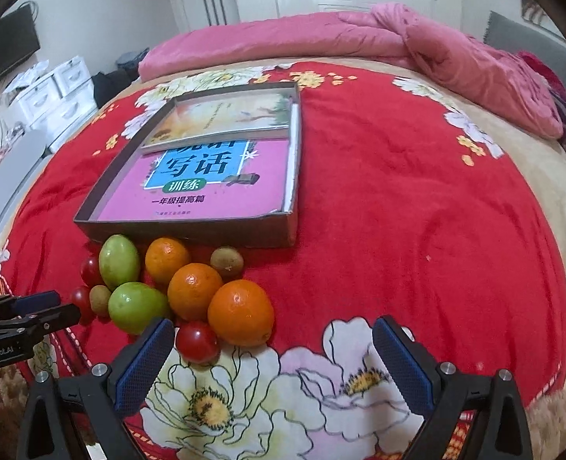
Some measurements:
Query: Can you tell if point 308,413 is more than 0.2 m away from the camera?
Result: no
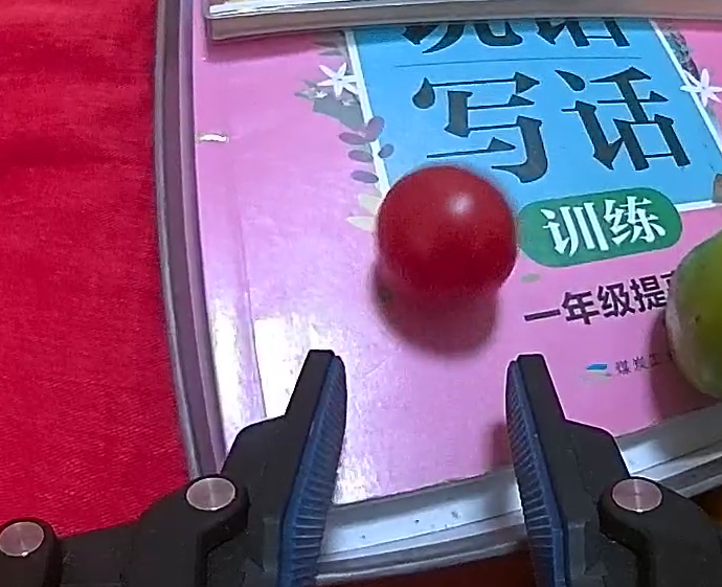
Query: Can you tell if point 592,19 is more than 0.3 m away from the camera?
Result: no
